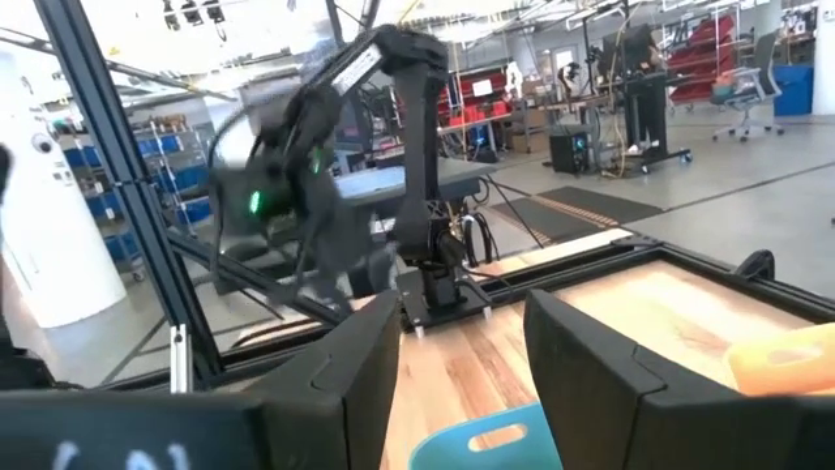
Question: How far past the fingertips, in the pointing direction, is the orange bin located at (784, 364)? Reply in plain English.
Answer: 7.5 inches from the fingertips.

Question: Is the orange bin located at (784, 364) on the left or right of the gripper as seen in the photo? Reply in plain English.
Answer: Right for the orange bin located at (784, 364).

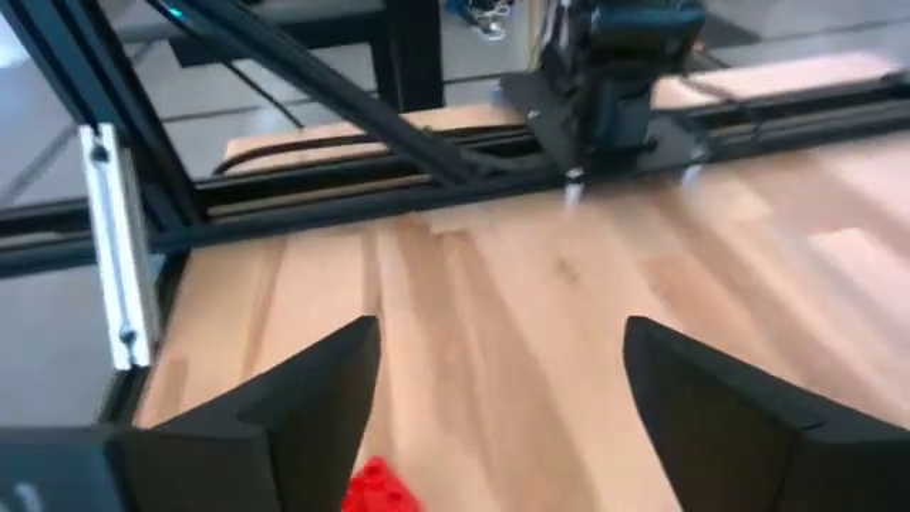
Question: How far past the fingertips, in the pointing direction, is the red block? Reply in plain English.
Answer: 2.2 inches from the fingertips.

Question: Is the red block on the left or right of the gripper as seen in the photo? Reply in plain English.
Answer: Left for the red block.

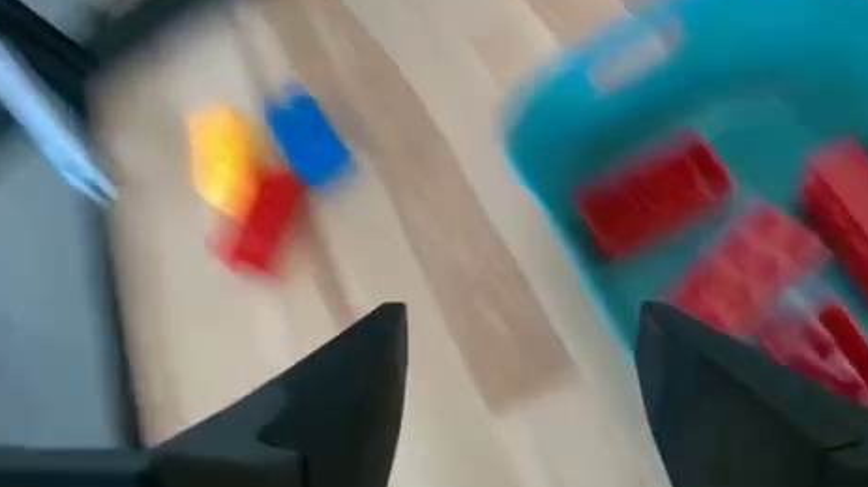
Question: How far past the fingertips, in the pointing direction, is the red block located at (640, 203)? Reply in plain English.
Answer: 6.7 inches from the fingertips.

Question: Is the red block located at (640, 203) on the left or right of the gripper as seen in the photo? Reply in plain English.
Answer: Right for the red block located at (640, 203).

